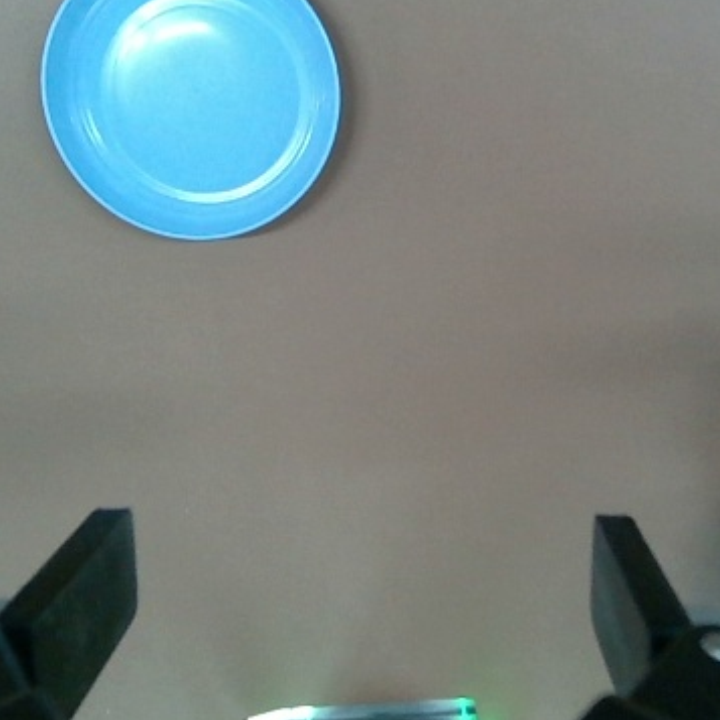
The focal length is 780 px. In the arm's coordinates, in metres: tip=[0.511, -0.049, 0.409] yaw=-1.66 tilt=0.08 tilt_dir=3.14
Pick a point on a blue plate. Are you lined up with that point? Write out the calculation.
Blue plate: at (190, 85)
Going straight down, the gripper lands at: (397, 219)
Gap right in the image ≈ -0.141 m
Gap up in the image ≈ 0.098 m
Image right, in the arm's axes = (cos(yaw), sin(yaw)) = (cos(-1.66), sin(-1.66)) = (-0.089, -0.996)
Image up, in the arm's axes = (-sin(yaw), cos(yaw)) = (0.996, -0.089)
Move = gap right * image right + gap up * image up = -0.141 * (-0.089, -0.996) + 0.098 * (0.996, -0.089) = (0.110, 0.132) m
Goal = tip + move = (0.511, -0.049) + (0.110, 0.132) = (0.621, 0.083) m
Distance to move = sqrt(0.110^2 + 0.132^2) = 0.172 m
Lined up (within 0.02 m)? 0.172 >= 0.02, so no
